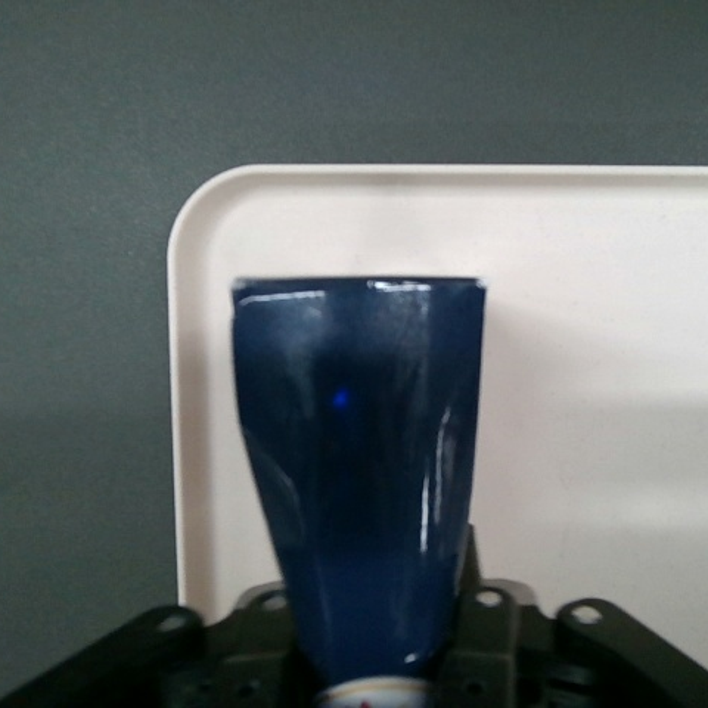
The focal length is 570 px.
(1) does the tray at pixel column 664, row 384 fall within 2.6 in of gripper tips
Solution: Nope.
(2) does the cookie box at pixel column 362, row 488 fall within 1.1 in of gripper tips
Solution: Nope.
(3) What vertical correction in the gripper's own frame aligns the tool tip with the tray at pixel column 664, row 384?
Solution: Up by 1.4 in.
